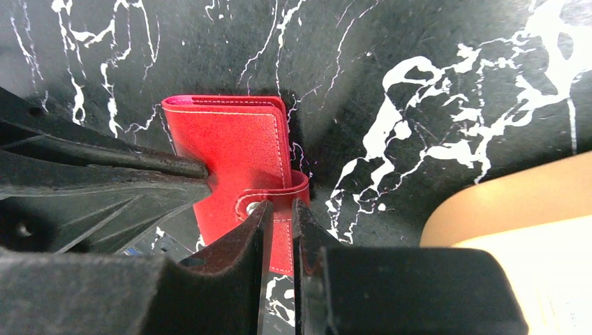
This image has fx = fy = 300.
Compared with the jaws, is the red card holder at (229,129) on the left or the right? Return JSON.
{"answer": "left"}
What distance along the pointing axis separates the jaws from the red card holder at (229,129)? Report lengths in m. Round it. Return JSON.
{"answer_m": 0.03}
